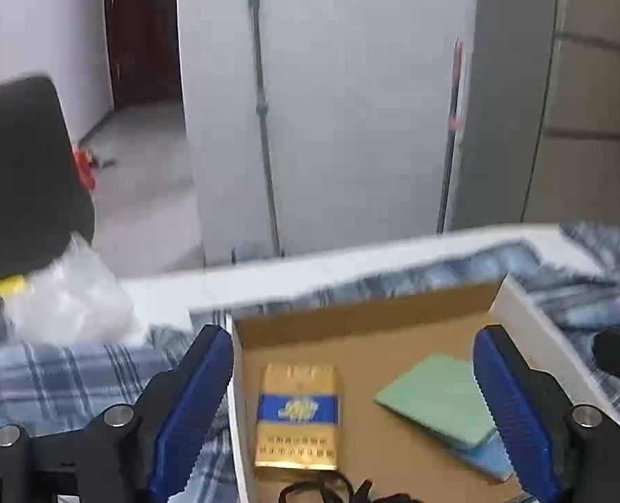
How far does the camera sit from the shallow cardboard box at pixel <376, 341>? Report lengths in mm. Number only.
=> 343
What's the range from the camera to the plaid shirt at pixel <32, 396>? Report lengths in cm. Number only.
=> 23
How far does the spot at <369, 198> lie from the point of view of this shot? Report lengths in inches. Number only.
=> 59
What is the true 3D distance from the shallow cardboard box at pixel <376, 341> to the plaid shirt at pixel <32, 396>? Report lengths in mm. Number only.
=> 270
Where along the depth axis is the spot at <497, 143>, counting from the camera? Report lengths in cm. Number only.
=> 116
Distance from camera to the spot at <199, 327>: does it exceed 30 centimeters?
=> yes
